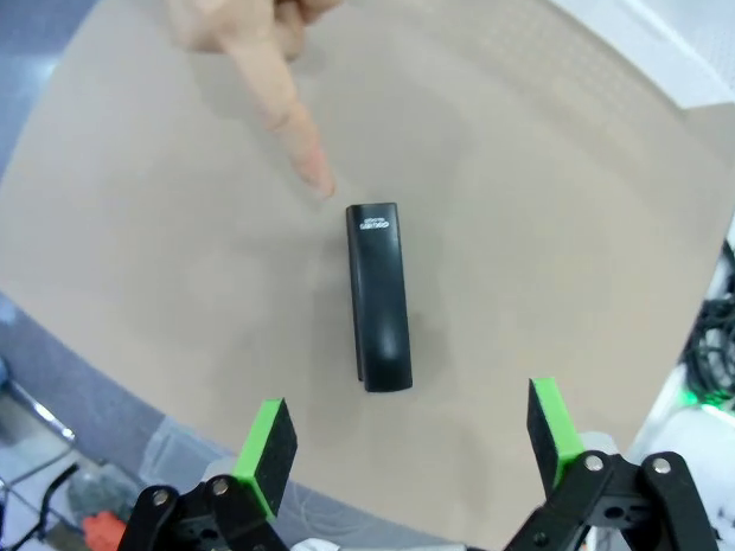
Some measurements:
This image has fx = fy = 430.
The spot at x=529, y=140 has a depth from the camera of 11.5 inches.
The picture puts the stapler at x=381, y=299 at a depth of 9.7 inches.
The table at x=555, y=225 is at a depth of 11.7 inches.
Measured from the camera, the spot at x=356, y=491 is 11.9 inches away.
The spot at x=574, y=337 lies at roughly 12.0 inches from the camera.
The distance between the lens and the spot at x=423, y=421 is 11.9 inches.
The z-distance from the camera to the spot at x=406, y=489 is 12.0 inches.
